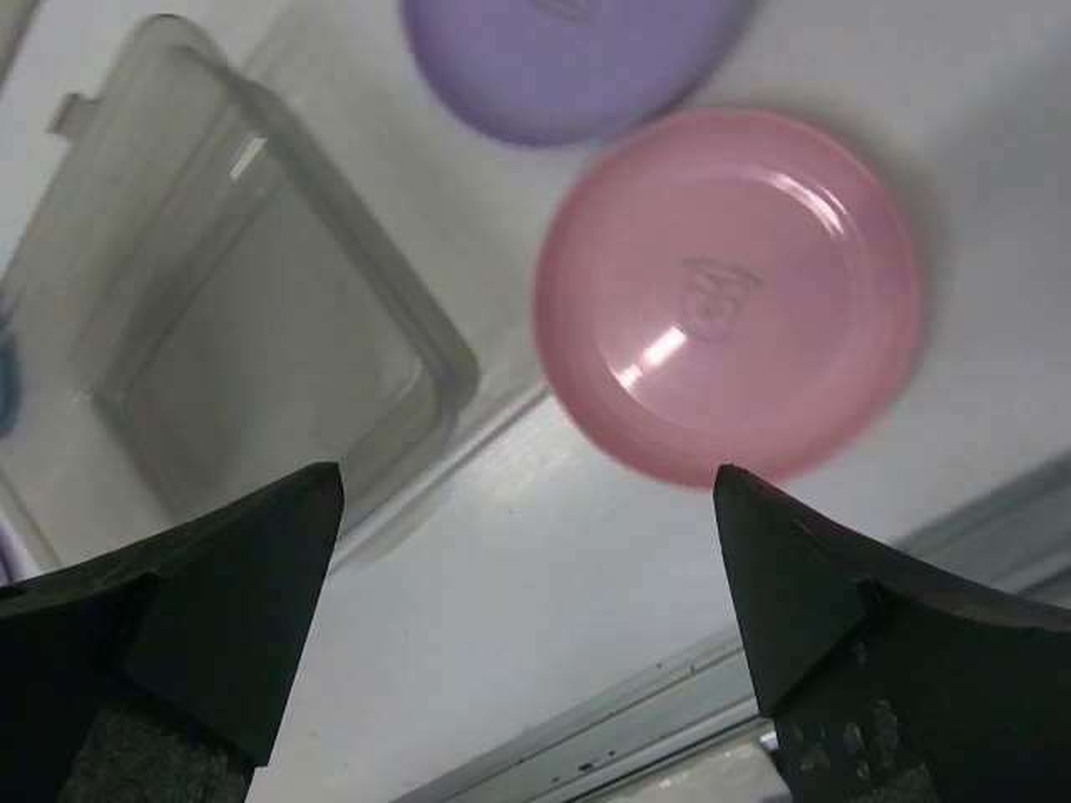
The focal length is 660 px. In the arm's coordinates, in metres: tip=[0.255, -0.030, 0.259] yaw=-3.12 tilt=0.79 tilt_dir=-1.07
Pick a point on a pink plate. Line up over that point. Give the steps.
Pink plate: at (727, 276)
Where the gripper would land: (727, 358)
Gap right in the picture ~ -0.001 m
Gap up in the picture ~ 0.045 m
Picture right, in the arm's axes = (cos(yaw), sin(yaw)) = (cos(-3.12), sin(-3.12)) = (-1.000, -0.022)
Picture up, in the arm's axes = (-sin(yaw), cos(yaw)) = (0.022, -1.000)
Move = gap right * picture right + gap up * picture up = -0.001 * (-1.000, -0.022) + 0.045 * (0.022, -1.000) = (0.002, -0.045) m
Goal = tip + move = (0.255, -0.030) + (0.002, -0.045) = (0.257, -0.075) m
Length of the move = sqrt(0.002**2 + (-0.045)**2) = 0.045 m
Lined up before the move (within 0.02 m)? 0.045 >= 0.02, so no
